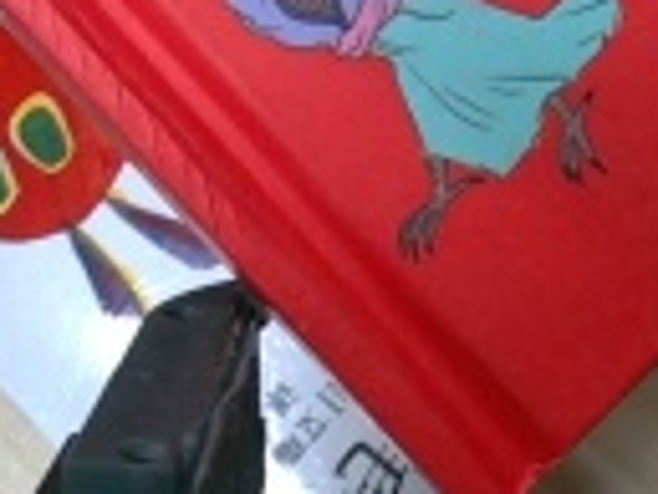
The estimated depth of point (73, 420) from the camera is 142 mm.
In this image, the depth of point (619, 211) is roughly 90 mm.
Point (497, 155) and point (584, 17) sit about 13 mm from each other.
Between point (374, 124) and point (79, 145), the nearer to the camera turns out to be point (374, 124).
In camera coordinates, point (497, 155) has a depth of 89 mm.
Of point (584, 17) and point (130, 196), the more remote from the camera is point (130, 196).
